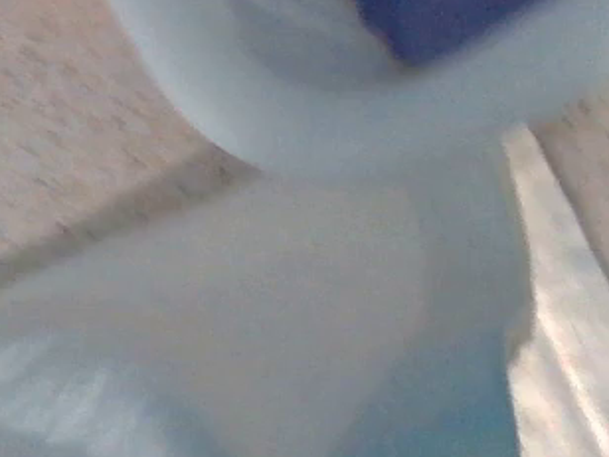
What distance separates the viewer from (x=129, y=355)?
218 mm

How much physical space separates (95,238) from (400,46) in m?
0.111

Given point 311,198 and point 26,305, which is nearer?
point 311,198

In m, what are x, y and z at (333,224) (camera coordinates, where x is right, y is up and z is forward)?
(0.007, 0.001, 0.203)

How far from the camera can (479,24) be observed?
19.6 cm

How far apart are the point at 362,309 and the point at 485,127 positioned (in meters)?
0.087

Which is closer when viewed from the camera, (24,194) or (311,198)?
(311,198)

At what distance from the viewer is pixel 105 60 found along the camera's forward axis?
0.813 ft

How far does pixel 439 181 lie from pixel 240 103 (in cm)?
8.9

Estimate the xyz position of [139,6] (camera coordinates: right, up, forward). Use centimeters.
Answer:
(-2.6, 3.5, 12.5)

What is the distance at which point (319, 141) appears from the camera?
0.379 ft

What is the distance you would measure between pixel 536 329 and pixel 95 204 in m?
0.137

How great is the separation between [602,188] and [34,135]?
0.173 m

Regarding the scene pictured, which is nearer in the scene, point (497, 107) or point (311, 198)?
point (497, 107)

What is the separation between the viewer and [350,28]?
0.182 m

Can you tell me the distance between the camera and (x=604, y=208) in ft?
0.663

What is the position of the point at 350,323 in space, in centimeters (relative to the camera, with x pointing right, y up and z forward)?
(1.1, -2.4, 19.0)

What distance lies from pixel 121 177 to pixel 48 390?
0.070 meters

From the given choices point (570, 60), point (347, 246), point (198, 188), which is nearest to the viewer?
point (570, 60)

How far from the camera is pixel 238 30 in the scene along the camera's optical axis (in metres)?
0.125

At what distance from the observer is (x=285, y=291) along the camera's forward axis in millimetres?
202

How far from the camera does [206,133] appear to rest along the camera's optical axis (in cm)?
12.0

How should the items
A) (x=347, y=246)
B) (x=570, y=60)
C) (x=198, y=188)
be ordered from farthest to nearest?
(x=198, y=188) > (x=347, y=246) > (x=570, y=60)
